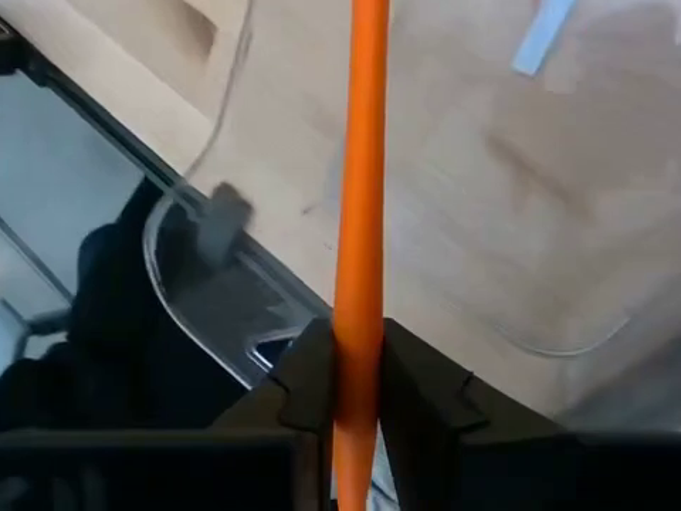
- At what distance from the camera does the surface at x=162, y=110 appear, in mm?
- 276 mm
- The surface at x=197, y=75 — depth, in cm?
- 25.5 cm
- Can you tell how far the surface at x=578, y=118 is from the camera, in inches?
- 7.1 in
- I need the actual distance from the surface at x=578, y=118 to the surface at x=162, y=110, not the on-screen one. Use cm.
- 22.5 cm
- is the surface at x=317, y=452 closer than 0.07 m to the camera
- yes
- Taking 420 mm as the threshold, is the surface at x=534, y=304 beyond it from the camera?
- no
